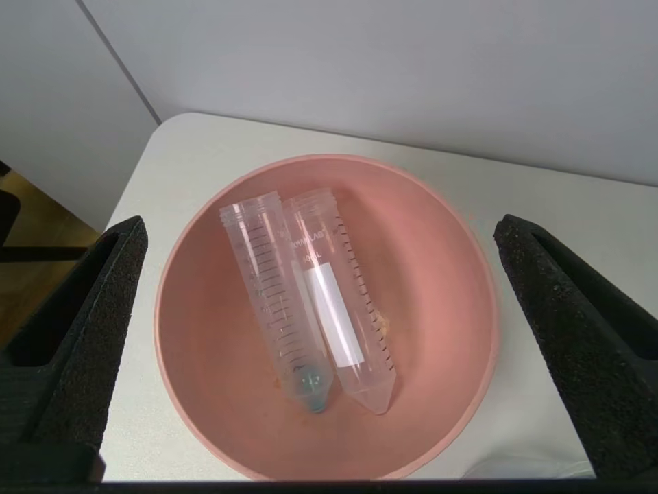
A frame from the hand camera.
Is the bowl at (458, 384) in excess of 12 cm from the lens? yes
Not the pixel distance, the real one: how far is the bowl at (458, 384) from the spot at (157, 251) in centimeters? Close to 21.1 cm.
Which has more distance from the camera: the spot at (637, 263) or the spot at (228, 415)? The spot at (637, 263), it's more distant.
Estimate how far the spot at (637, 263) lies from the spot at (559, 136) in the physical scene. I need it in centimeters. approx 8.5 cm
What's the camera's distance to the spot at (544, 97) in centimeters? I'd estimate 24.3 cm.
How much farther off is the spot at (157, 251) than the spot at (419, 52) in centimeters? Around 6.4 cm deeper.
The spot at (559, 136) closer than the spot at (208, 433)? no
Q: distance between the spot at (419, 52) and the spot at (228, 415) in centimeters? Straight line: 20.6 cm.
